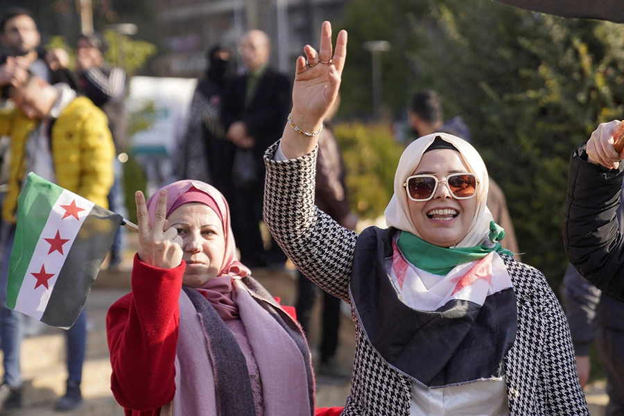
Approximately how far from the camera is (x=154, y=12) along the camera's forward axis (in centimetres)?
3700

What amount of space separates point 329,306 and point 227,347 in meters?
3.32

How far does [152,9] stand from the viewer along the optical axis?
36.6m

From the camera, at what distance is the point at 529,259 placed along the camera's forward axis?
7289 millimetres

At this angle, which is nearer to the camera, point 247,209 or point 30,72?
point 30,72

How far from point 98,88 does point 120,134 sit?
0.75 meters

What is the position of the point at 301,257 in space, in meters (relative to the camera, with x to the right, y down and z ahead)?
(-0.03, 0.16, 2.48)

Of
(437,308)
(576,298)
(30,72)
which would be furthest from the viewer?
(30,72)

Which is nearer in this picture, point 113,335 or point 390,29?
point 113,335

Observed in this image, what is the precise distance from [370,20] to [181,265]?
32.0 meters

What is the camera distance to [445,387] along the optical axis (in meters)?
2.27

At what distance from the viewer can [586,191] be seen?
2240mm

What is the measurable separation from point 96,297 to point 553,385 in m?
6.14

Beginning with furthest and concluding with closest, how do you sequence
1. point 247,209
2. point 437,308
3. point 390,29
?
point 390,29 > point 247,209 > point 437,308

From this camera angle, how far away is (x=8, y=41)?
18.1 feet

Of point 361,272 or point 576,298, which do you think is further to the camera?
point 576,298

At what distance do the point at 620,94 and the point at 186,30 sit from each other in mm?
40250

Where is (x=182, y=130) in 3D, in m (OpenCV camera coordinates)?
(-1.29, -0.77, 7.40)

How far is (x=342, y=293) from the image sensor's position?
8.54ft

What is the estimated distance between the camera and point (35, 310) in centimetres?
264

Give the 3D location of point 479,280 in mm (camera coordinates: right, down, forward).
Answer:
(536, 232, 2385)

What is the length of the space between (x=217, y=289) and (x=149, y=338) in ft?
1.57

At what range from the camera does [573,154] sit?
226cm
